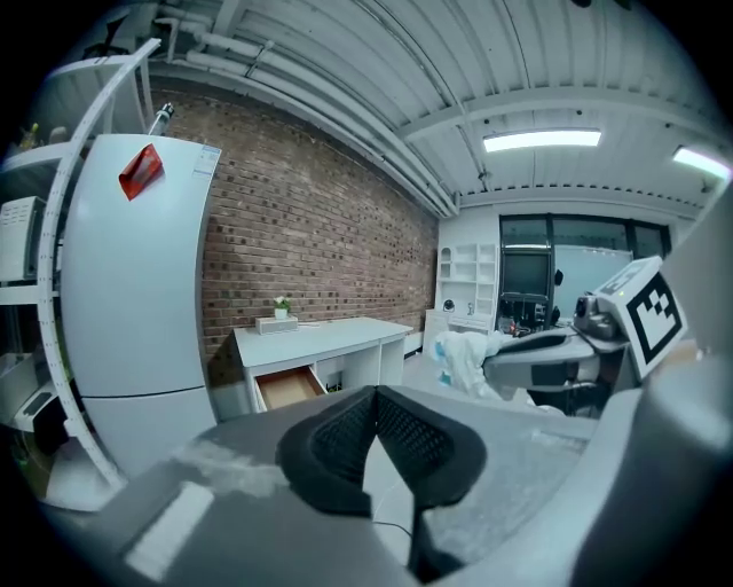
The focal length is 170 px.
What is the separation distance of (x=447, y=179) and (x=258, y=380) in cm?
336.8

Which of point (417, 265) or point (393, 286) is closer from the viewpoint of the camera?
point (393, 286)

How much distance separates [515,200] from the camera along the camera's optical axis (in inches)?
82.75

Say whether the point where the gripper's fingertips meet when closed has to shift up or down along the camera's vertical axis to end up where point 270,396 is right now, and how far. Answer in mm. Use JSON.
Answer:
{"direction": "down", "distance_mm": 414}

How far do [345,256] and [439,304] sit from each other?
2.08 metres

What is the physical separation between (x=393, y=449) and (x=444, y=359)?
119 millimetres

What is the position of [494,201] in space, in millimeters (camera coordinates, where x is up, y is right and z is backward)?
(1668, 2094, -2356)

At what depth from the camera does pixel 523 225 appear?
2.31 metres

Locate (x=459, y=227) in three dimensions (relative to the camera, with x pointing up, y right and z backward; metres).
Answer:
(1.318, 1.634, -2.868)

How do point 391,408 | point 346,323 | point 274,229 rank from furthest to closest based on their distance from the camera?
point 346,323 > point 274,229 > point 391,408

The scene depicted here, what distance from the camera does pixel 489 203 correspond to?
2422 mm

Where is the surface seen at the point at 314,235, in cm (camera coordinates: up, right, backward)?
(51.7, -47.0, -133.0)

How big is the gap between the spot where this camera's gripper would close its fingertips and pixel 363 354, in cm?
125.6

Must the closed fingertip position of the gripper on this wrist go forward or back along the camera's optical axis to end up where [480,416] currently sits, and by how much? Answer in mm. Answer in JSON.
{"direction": "back", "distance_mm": 53}

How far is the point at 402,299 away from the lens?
7.753 feet

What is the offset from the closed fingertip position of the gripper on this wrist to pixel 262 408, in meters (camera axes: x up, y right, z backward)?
(-0.390, -0.445, -0.445)

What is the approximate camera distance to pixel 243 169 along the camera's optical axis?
33.31 inches

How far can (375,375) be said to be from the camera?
122.1cm

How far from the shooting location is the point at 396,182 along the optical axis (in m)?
2.07

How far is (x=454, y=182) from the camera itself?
7.920 feet

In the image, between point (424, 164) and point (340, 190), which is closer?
point (340, 190)

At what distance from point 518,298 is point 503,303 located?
275mm

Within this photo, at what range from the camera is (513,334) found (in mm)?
2454

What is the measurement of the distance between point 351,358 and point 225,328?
978 mm

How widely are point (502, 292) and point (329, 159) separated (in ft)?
10.64

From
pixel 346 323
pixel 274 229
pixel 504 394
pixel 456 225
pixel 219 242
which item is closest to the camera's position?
pixel 504 394

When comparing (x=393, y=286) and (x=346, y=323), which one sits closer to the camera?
(x=346, y=323)
